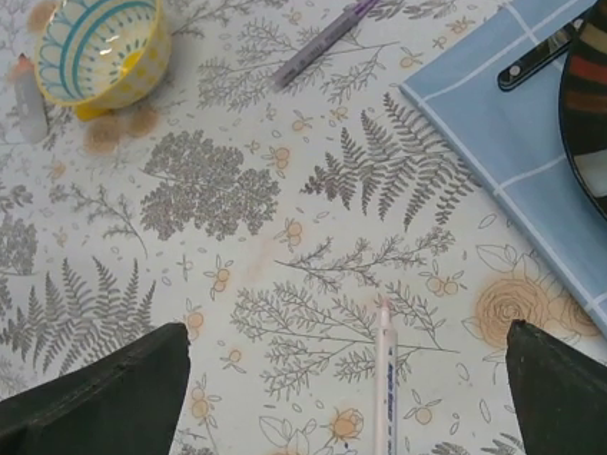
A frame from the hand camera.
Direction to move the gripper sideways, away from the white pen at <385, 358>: left.
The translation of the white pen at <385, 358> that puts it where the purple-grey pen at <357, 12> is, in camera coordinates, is 0.02m to the left, 0.24m up and 0.08m forward.
